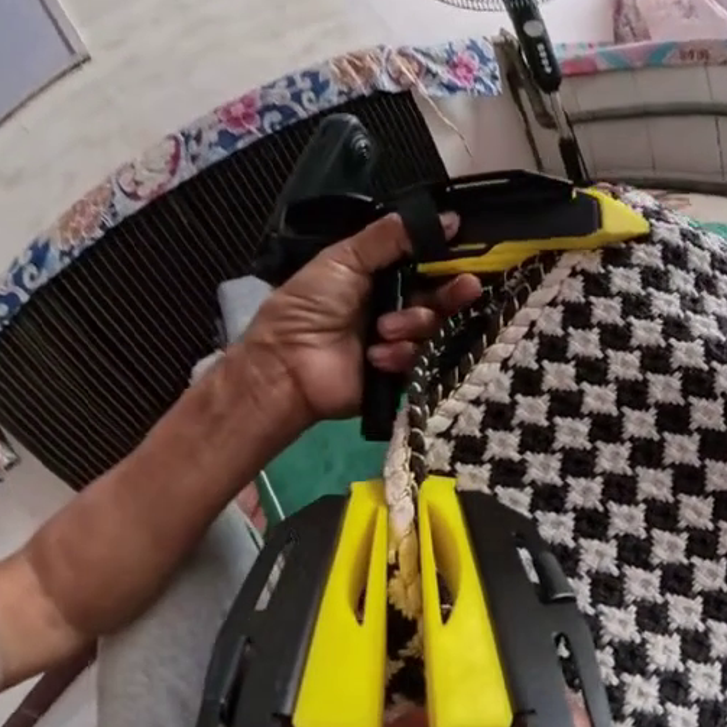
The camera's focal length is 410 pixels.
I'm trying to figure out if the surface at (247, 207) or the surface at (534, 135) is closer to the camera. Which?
the surface at (247, 207)
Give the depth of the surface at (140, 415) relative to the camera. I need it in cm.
about 109.8 cm
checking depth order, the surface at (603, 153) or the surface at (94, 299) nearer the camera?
the surface at (94, 299)
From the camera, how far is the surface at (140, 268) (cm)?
about 101.8 cm
